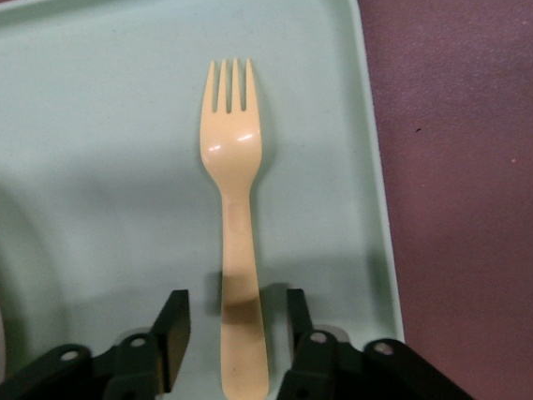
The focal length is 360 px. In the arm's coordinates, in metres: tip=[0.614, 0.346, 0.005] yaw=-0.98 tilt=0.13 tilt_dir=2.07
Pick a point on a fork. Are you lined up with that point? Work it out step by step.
Fork: pixel (232, 185)
Where the gripper would land: (237, 308)
Error right in the picture: about 0.000 m
Error up in the picture: about 0.057 m
Picture right, in the arm's axes = (cos(yaw), sin(yaw)) = (cos(-0.98), sin(-0.98)) = (0.557, -0.830)
Picture up, in the arm's axes = (-sin(yaw), cos(yaw)) = (0.830, 0.557)
Move = error right * picture right + error up * picture up = 0.000 * (0.557, -0.830) + 0.057 * (0.830, 0.557) = (0.047, 0.032) m
New position = tip + move = (0.614, 0.346) + (0.047, 0.032) = (0.661, 0.378) m
Length of the move = sqrt(0.047^2 + 0.032^2) = 0.057 m
Lined up (within 0.02 m)? 0.057 >= 0.02, so no
